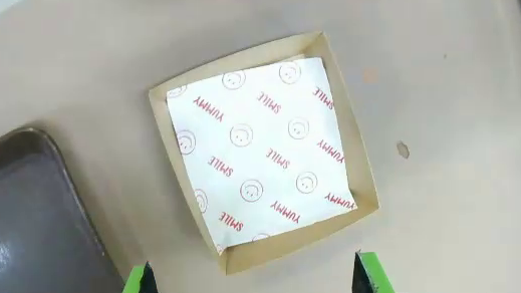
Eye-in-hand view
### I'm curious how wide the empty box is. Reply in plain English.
The width across the empty box works out to 13.5 centimetres.

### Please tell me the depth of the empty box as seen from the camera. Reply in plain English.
The z-distance from the camera to the empty box is 27.7 centimetres.

